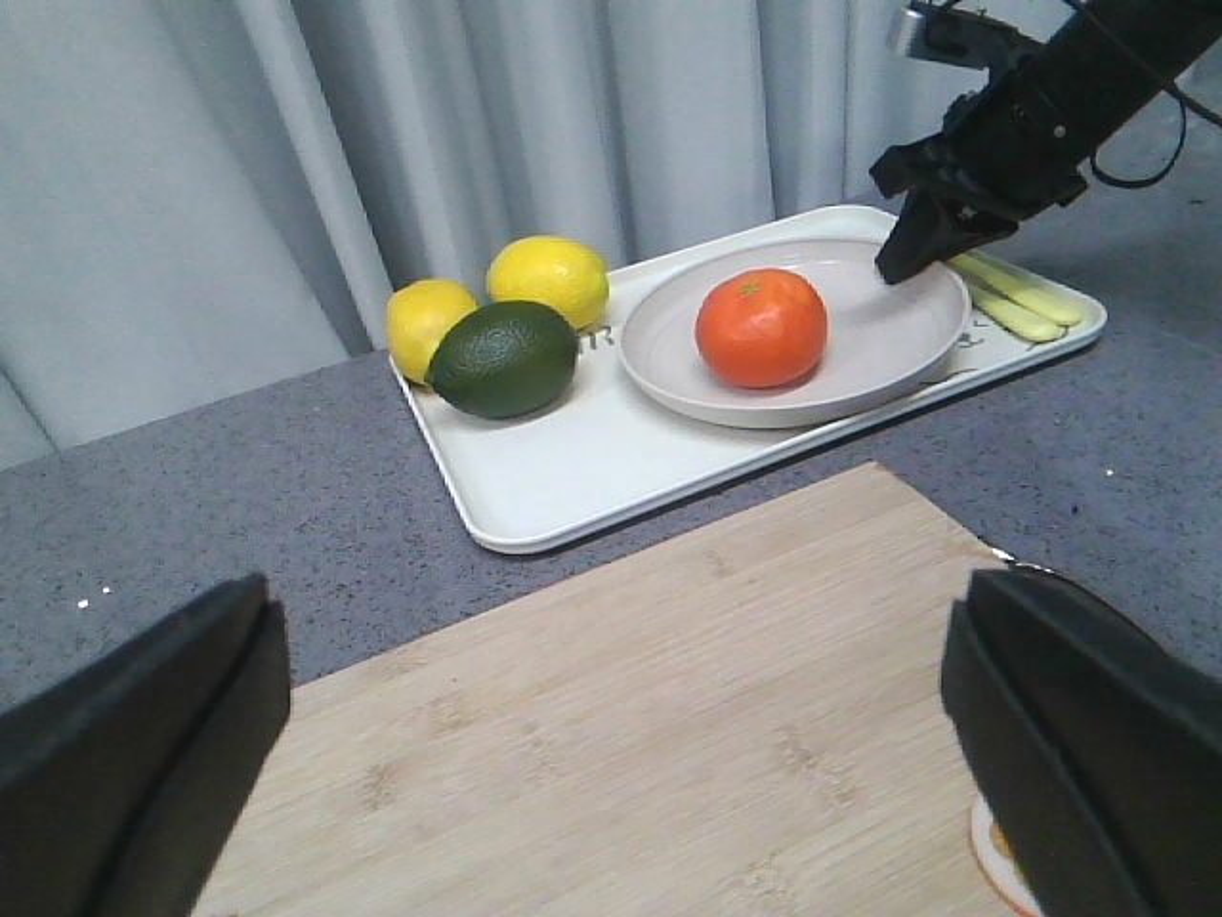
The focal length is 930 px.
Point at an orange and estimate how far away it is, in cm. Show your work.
Location: (760, 323)
Edge pixels: (695, 327), (827, 327)
Size in the image = 827 - 695 = 132 px
Physical size ≈ 7.0 cm
Distance from the camera = focal length × physical size / size in the image = 930 × 7.0 / 132 = 49.3 cm
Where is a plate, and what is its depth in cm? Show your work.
Location: (888, 333)
Edge pixels: (621, 362), (971, 304)
Size in the image = √((971 - 621)² + (362 - 304)²) = 355 px
Physical size ≈ 19.7 cm
Distance from the camera = focal length × physical size / size in the image = 930 × 19.7 / 355 = 51.6 cm
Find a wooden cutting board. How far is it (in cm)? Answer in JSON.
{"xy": [697, 726], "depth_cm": 32.8}
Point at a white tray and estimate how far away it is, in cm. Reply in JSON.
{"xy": [608, 457], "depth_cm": 49.4}
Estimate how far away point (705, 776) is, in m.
0.311
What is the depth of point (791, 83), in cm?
72.7
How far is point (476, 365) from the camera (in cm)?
50.8
